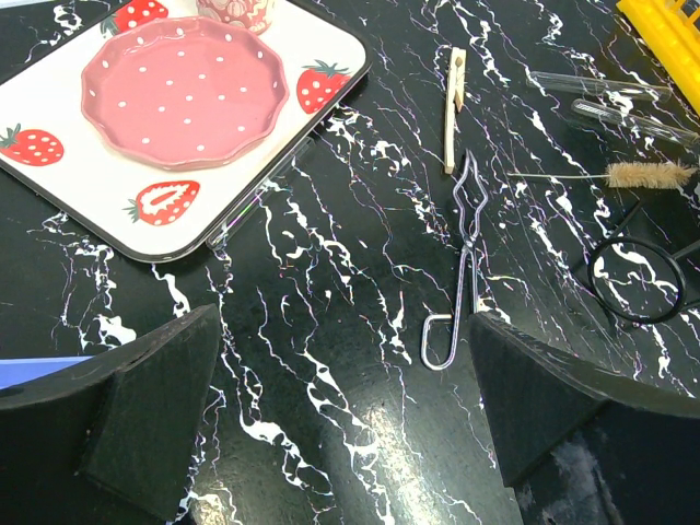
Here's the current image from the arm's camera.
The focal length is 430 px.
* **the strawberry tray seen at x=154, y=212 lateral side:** left
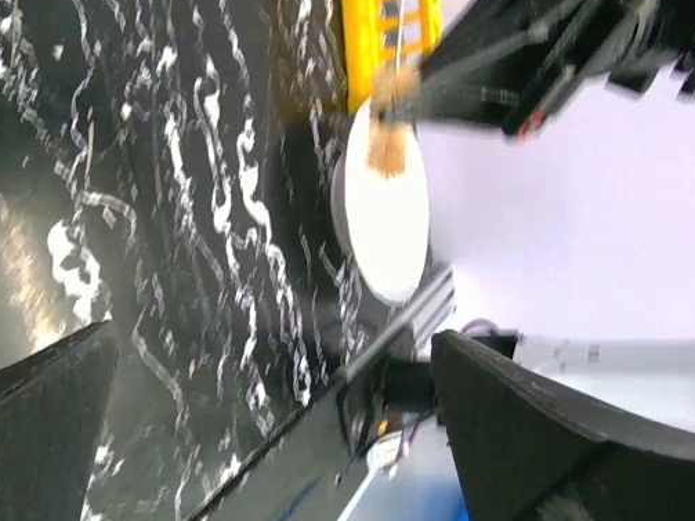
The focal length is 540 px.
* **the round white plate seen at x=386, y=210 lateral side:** right
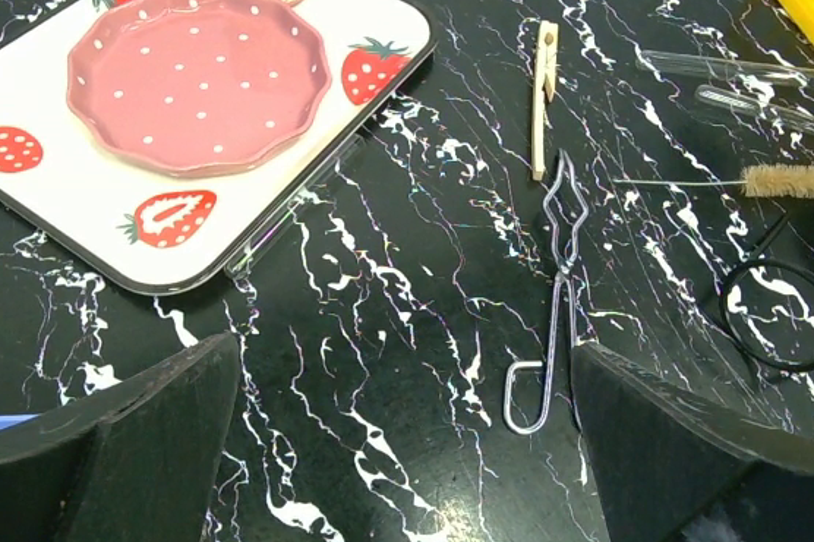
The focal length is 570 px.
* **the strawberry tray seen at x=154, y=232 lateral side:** left
